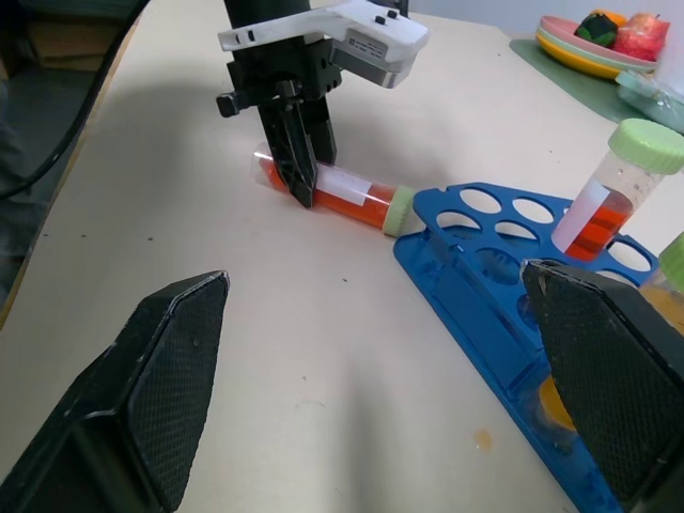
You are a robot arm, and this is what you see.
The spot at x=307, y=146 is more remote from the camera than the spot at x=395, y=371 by 5.1cm.
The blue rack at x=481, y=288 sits 20.6cm from the camera.
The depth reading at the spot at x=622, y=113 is 54.9cm.
